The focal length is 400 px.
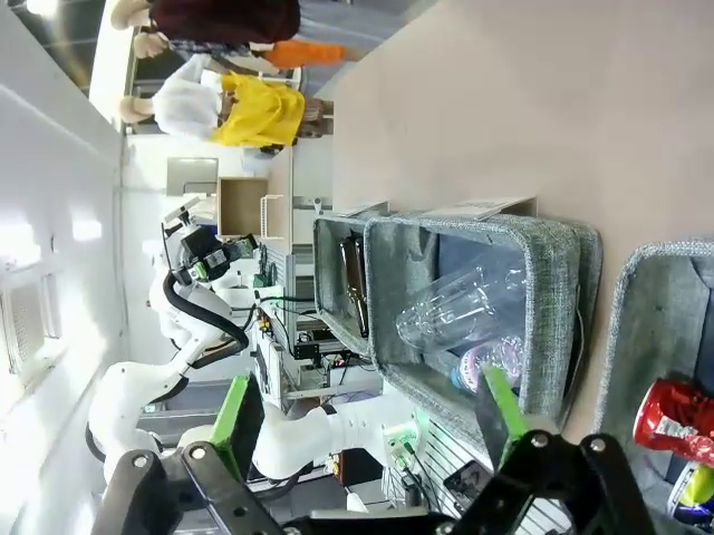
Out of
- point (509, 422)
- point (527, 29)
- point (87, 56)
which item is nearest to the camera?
point (509, 422)

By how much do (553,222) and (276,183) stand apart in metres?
2.169

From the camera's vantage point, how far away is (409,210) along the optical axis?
0.641 metres

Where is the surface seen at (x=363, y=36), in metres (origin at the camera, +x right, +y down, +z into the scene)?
(0.027, -1.218, 1.815)

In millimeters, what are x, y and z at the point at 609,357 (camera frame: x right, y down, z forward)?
(160, 52, 220)

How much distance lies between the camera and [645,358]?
0.801ft

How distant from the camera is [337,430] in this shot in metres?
0.855

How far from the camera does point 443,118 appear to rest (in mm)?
531

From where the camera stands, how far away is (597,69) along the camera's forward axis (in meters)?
0.289

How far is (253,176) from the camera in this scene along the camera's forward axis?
2.542 m

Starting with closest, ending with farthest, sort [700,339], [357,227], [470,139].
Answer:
[700,339] → [470,139] → [357,227]

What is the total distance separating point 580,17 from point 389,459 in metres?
0.917

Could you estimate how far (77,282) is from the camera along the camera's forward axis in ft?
11.918

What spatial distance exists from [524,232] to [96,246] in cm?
504.2

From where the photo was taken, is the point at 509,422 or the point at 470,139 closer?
the point at 509,422

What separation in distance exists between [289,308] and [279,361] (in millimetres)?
367

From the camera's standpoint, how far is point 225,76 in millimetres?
2114

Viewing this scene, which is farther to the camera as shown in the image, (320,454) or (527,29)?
(320,454)

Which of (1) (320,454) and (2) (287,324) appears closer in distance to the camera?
(1) (320,454)

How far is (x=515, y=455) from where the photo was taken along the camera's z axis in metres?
0.092

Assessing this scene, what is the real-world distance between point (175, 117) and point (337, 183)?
1.535m

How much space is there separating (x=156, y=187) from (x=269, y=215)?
151.04 inches

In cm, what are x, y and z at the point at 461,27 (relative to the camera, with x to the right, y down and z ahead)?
(14.0, -33.8, 46.7)
